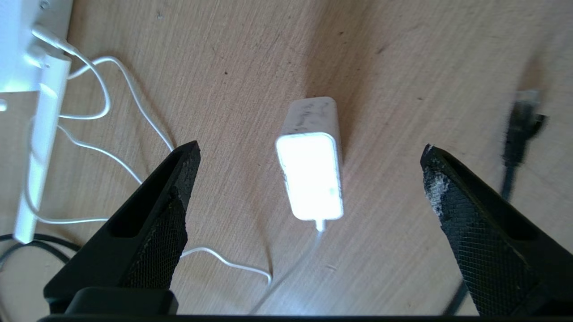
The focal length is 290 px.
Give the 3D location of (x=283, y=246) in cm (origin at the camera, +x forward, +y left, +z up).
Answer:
(23.1, 0.3, -6.5)

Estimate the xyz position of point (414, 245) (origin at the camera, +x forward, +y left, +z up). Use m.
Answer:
(0.205, -0.090, -0.057)

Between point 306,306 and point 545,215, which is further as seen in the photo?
point 306,306

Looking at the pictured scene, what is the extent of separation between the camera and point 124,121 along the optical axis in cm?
23.1

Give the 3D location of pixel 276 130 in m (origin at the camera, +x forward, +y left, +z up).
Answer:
(0.205, 0.008, 0.024)

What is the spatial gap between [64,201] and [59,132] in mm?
69

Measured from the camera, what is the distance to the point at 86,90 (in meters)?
0.225

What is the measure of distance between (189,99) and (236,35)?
0.057 m

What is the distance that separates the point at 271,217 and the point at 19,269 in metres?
0.303

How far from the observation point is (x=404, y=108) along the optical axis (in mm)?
184

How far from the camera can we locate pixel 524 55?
0.162 m

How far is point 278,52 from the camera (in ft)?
0.627

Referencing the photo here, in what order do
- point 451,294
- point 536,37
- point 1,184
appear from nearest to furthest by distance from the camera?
point 536,37 < point 451,294 < point 1,184

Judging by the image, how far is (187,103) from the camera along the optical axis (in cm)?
21.4

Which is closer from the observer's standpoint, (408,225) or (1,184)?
(408,225)

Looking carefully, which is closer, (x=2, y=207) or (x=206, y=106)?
(x=206, y=106)

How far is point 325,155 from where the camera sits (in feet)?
0.462

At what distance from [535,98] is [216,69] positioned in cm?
19.8

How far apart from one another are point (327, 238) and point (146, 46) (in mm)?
194

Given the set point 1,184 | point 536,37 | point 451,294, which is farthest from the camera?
point 1,184

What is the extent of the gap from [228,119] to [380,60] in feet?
0.360

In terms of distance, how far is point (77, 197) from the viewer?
0.266m

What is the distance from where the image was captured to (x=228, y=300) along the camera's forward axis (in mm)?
260
